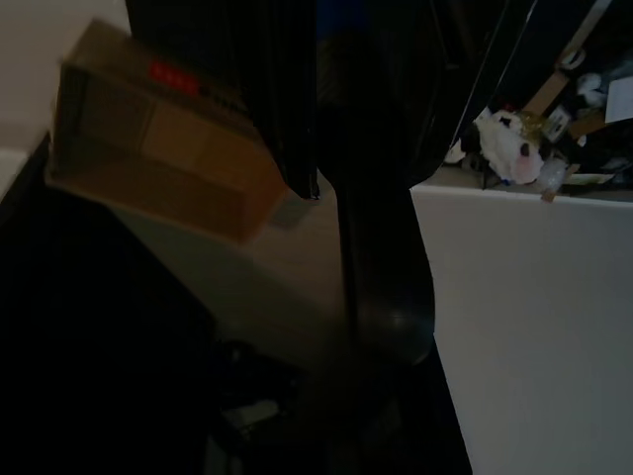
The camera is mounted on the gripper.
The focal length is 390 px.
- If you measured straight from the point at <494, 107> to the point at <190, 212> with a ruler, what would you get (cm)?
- 68 centimeters
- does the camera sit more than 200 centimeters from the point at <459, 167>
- no
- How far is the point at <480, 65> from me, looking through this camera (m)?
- 0.06 meters
